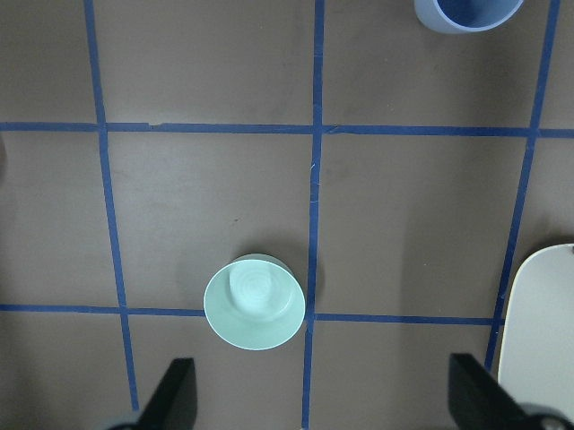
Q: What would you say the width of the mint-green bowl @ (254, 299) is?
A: 11.5cm, roughly.
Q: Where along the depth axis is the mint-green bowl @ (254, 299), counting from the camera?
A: That's 53.0cm.
